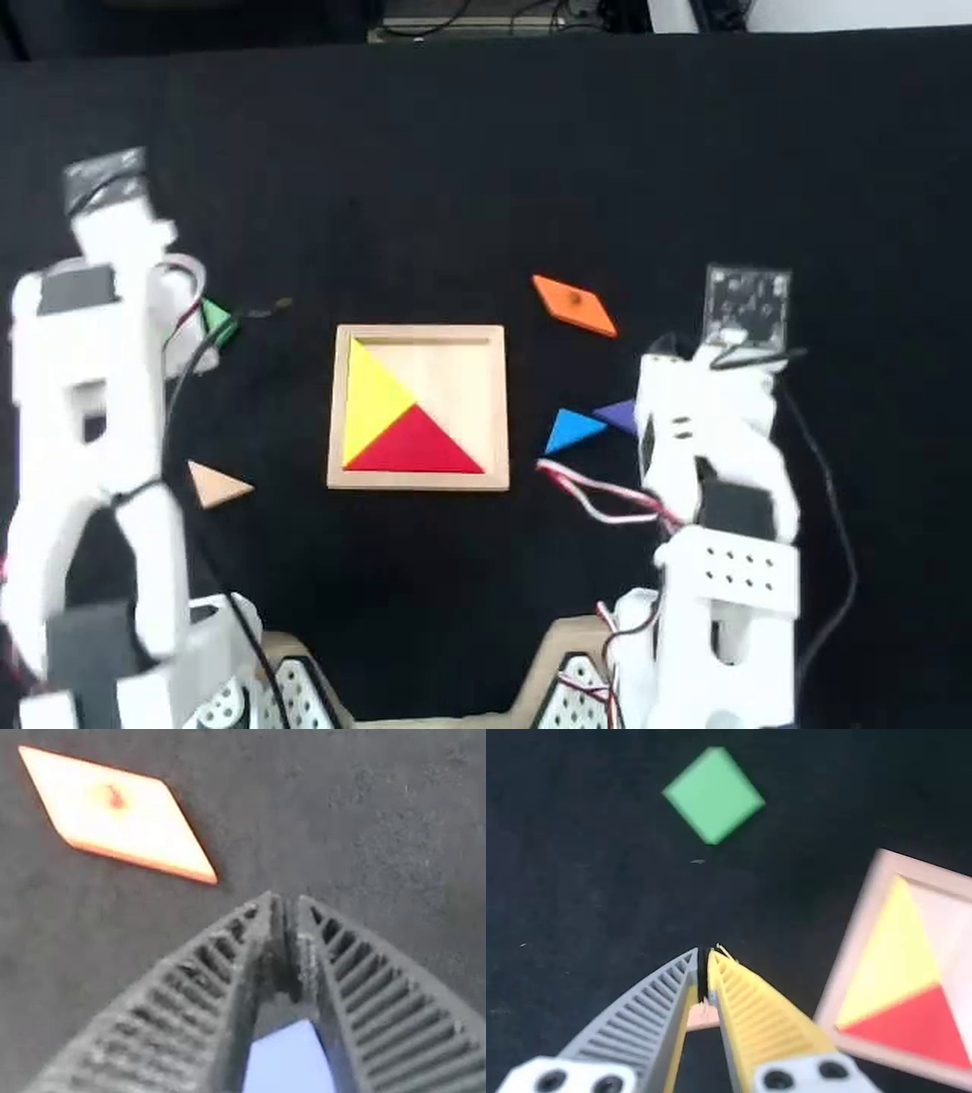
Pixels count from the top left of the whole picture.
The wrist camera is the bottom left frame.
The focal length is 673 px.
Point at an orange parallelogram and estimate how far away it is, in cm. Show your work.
Position in the image: (113, 815)
Opposite edges: (106, 856), (128, 773)
Apparent span = sqrt((128 - 106)**2 + (856 - 773)**2) = 86 px
Real span ~ 2.7 cm
Depth = focal length * real span / apparent span = 673 * 2.7 / 86 = 21.1 cm
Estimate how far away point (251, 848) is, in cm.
21.6
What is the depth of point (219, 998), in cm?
10.3
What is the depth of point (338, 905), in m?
0.21
